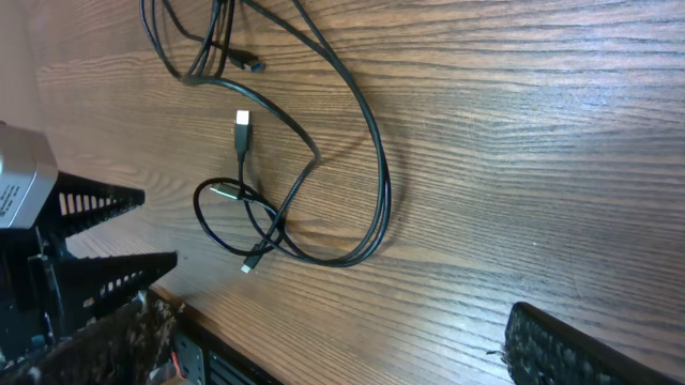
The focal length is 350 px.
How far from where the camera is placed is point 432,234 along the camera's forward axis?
24.2 cm

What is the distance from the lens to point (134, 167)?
1.723 ft

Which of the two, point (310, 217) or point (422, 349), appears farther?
point (310, 217)

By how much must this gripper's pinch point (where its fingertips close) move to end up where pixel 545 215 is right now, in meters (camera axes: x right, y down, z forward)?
(0.118, -0.021, 0.103)

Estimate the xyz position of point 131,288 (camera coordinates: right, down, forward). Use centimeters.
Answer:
(-14.6, 6.9, 24.2)

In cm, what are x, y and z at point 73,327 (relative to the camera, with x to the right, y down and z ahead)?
(-16.2, 8.4, 20.9)

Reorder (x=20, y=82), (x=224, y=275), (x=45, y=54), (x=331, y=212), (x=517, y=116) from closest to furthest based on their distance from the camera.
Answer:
(x=517, y=116)
(x=331, y=212)
(x=224, y=275)
(x=45, y=54)
(x=20, y=82)

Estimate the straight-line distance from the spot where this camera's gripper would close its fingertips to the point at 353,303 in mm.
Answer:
213

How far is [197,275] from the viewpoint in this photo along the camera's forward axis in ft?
1.509

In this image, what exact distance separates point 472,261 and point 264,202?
0.660 feet

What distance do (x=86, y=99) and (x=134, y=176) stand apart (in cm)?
19.7

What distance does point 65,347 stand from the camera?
0.217ft

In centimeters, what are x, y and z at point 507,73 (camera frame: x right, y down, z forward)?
(9.6, -6.7, 19.7)

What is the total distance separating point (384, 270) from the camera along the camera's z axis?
27.3 centimetres

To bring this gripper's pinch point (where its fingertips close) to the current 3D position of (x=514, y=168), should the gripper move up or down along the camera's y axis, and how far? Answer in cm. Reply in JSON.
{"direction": "up", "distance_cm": 4.8}

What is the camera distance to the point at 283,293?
356mm

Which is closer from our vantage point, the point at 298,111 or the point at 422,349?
the point at 422,349

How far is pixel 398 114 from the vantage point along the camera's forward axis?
24.3 centimetres

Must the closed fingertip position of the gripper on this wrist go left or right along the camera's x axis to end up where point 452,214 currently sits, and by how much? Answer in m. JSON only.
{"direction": "right", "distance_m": 0.076}

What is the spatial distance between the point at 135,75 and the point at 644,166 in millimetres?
545

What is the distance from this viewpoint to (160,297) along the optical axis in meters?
0.544

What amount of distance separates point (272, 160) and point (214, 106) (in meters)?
0.103

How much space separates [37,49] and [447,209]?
903 millimetres

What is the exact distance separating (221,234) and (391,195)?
23.9cm

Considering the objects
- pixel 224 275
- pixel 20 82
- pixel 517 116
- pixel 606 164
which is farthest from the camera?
pixel 20 82

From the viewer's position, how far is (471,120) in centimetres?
21.4

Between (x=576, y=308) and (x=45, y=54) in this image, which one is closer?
(x=576, y=308)
